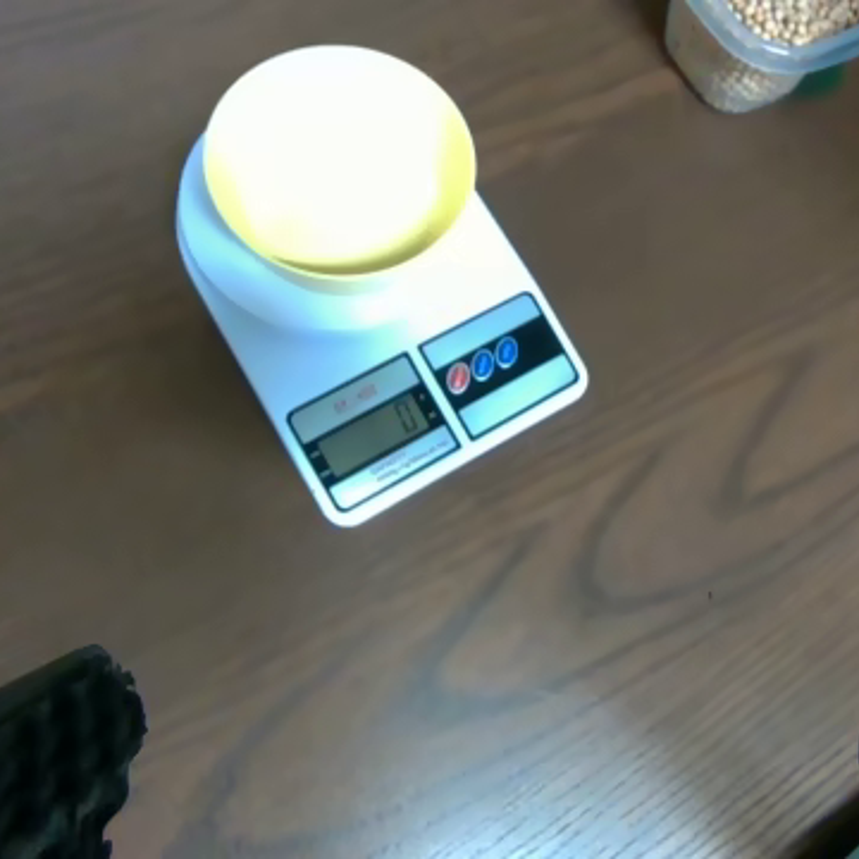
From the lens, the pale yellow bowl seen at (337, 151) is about 382 mm away.
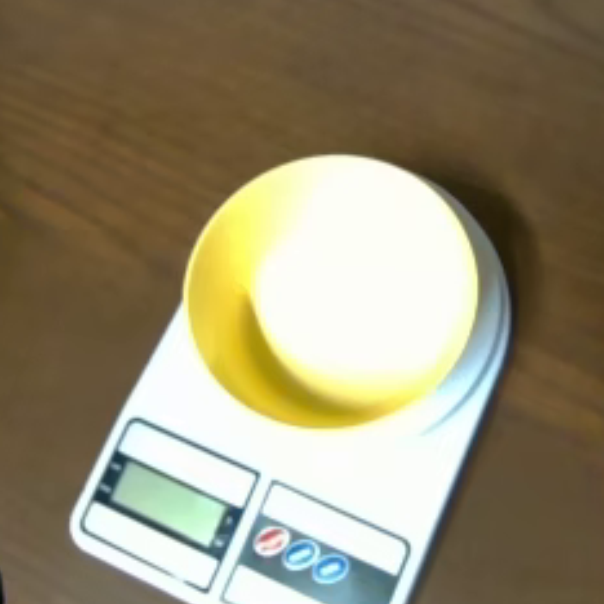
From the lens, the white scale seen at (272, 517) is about 364 mm away.
